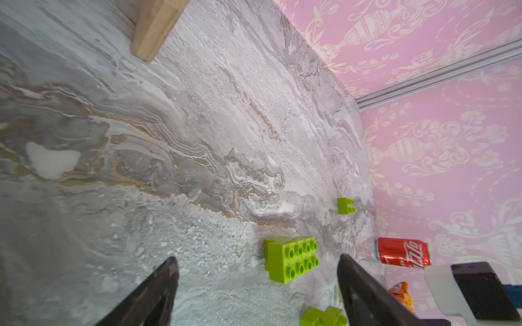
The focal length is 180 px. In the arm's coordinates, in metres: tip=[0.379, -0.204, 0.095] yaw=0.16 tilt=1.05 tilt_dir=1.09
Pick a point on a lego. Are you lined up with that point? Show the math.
Lego: pixel (291, 254)
Spot straight below the gripper: (187, 248)
Offset right in the image: about 0.089 m
Offset up in the image: about -0.010 m
Image right, in the arm's axes = (cos(yaw), sin(yaw)) = (cos(0.16), sin(0.16)) = (0.987, 0.159)
Image up, in the arm's axes = (-sin(yaw), cos(yaw)) = (-0.159, 0.987)
Move = offset right * image right + offset up * image up = 0.089 * (0.987, 0.159) + (-0.010) * (-0.159, 0.987) = (0.089, 0.004) m
New position = tip + move = (0.379, -0.204) + (0.089, 0.004) = (0.468, -0.200) m
Distance to move = sqrt(0.089^2 + 0.004^2) = 0.089 m
Lined up (within 0.02 m)? 0.089 >= 0.02, so no
